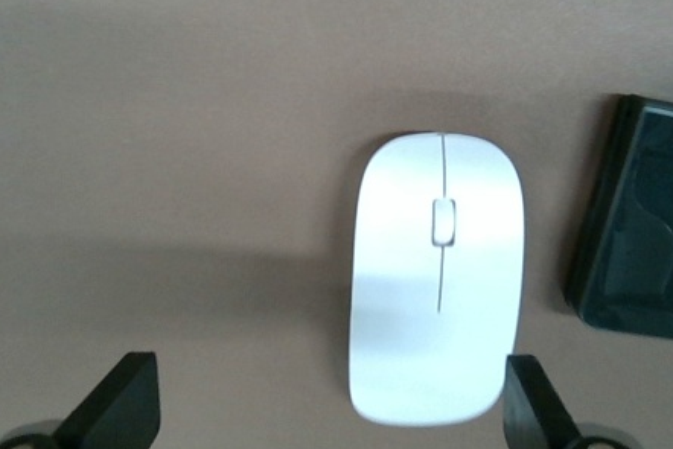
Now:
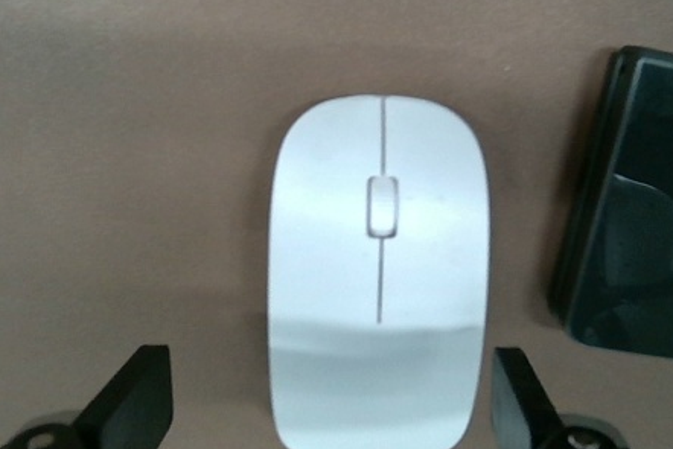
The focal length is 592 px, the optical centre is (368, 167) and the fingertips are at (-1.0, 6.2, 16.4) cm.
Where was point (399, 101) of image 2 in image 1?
[456, 138]
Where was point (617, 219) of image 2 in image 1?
[622, 235]
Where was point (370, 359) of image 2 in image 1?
[429, 340]
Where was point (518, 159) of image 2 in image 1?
[543, 180]
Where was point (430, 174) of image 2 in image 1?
[480, 197]
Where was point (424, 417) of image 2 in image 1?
[466, 385]
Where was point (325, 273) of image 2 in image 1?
[397, 273]
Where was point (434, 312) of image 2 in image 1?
[481, 305]
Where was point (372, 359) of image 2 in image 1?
[430, 339]
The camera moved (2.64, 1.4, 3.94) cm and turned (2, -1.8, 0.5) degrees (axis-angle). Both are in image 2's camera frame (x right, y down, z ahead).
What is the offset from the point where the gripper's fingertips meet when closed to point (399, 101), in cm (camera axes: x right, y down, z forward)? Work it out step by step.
Match in image 1: (456, 138)
Lens distortion: small
Without the rotation = (456, 138) rotated by (-2, 1.8, -0.5) degrees = (475, 158)
Parallax in x = 475 - 399 = 76 px
Pixels from centre = 475 - 368 = 107 px
Depth = (focal length × move right - pixels from centre × move ahead) / parallax = (592 × 2.64 - 107 × 3.94) / 76 = (1562.88 - 421.58) / 76 = 1141.3 / 76 = 15.0 cm
Right of the camera = (x - centre x) × depth / focal length = (399 - 368) × 15.0 / 592 = 0.8 cm
Down from the camera = (y - centre y) × depth / focal length = (101 - 167) × 15.0 / 592 = -1.7 cm
Offset = (right, down, depth) - fingertips = (0.8, -1.7, 15.0) - (-1.0, 6.2, 16.4) = (1.8, -7.9, -1.4) cm
Between the fingers? no
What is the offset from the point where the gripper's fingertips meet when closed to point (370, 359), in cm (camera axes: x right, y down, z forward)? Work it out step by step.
Match in image 1: (429, 340)
Lens distortion: small
Without the rotation = (429, 340) rotated by (-2, 1.8, -0.5) degrees = (450, 363)
Parallax in x = 450 - 370 = 80 px
Pixels from centre = 450 - 368 = 82 px
Depth = (focal length × move right - pixels from centre × move ahead) / parallax = (592 × 2.64 - 82 × 3.94) / 80 = (1562.88 - 323.08) / 80 = 1239.8 / 80 = 15.5 cm
Right of the camera = (x - centre x) × depth / focal length = (370 - 368) × 15.5 / 592 = 0.1 cm
Down from the camera = (y - centre y) × depth / focal length = (359 - 167) × 15.5 / 592 = 5.0 cm
Offset = (right, down, depth) - fingertips = (0.1, 5.0, 15.5) - (-1.0, 6.2, 16.4) = (1.1, -1.2, -0.9) cm
Between the fingers? maybe
